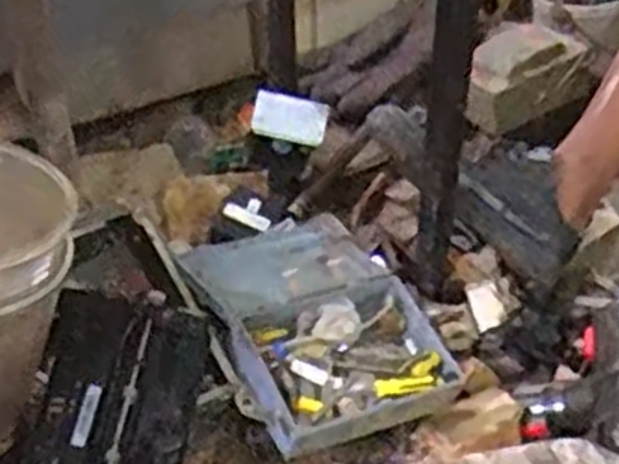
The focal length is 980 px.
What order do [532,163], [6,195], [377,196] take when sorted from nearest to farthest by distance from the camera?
[6,195], [532,163], [377,196]

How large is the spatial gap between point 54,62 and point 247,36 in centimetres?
29.0

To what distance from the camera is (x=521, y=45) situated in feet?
4.54

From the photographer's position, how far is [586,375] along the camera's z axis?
1055 millimetres

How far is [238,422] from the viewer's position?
3.462 ft

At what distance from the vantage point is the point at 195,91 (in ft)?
4.92

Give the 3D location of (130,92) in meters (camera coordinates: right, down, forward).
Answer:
(-0.276, -0.212, 1.473)

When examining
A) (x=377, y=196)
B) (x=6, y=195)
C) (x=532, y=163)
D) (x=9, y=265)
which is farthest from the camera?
(x=377, y=196)

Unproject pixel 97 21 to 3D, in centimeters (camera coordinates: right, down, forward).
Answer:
(-30.7, -30.2, 138.5)

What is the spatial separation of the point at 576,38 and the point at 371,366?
636 mm

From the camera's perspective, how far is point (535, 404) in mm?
1054

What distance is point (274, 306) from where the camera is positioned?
3.446 feet

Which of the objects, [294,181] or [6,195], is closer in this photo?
[6,195]

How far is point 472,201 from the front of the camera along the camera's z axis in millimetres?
1181

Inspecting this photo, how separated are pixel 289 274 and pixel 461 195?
0.797 feet

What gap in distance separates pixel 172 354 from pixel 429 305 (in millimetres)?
347

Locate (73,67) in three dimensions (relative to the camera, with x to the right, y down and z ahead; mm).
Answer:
(-350, -243, 1412)

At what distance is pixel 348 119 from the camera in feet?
4.78

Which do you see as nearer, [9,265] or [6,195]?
[9,265]

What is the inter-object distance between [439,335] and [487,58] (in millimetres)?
444

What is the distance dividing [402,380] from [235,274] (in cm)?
22.4

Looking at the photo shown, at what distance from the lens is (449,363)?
1077 millimetres

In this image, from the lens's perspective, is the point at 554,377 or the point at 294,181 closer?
the point at 554,377
